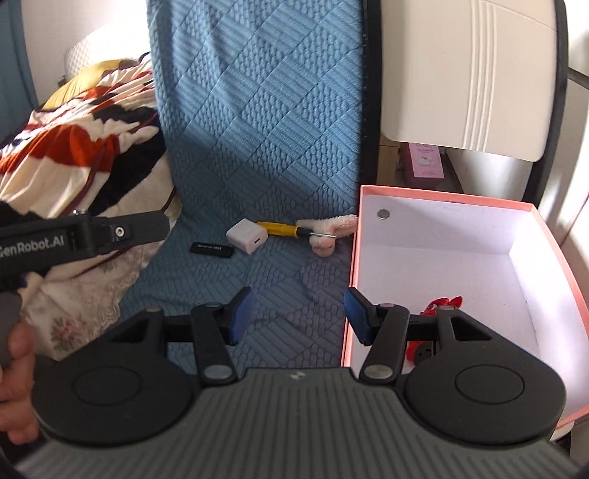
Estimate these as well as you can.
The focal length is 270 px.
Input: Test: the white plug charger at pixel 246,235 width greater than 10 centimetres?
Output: no
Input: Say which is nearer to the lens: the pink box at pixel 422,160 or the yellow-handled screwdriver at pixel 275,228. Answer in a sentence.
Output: Of the pink box at pixel 422,160 and the yellow-handled screwdriver at pixel 275,228, nearest the camera position is the yellow-handled screwdriver.
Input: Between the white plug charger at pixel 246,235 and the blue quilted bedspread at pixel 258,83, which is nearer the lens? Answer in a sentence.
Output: The blue quilted bedspread at pixel 258,83 and the white plug charger at pixel 246,235 differ in depth, and the closer of them is the blue quilted bedspread.
